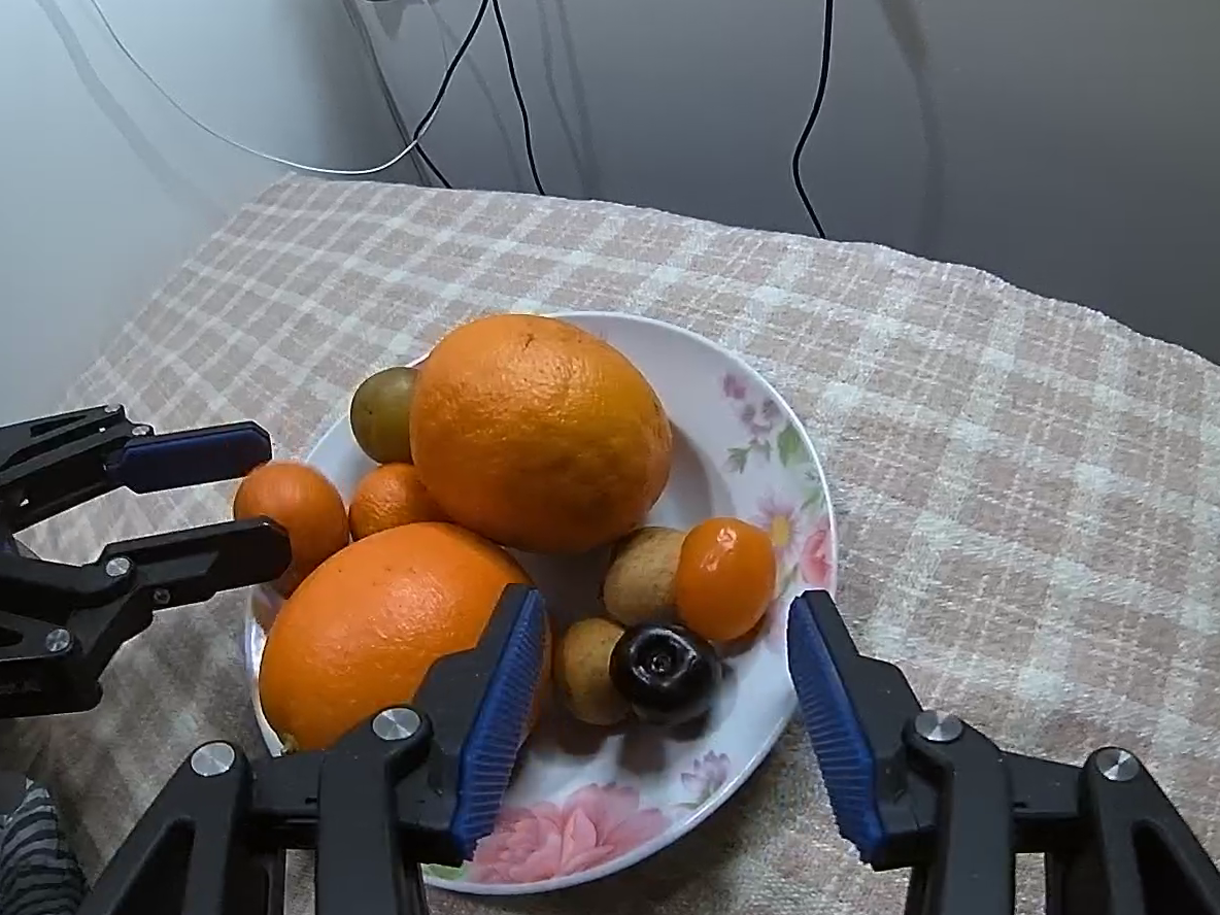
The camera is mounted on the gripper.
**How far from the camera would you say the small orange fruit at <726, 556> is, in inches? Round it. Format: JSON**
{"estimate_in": 6}

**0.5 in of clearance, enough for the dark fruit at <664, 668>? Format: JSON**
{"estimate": false}

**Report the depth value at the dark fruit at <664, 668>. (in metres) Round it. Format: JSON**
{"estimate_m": 0.13}

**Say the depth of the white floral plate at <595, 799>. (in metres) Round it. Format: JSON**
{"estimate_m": 0.13}

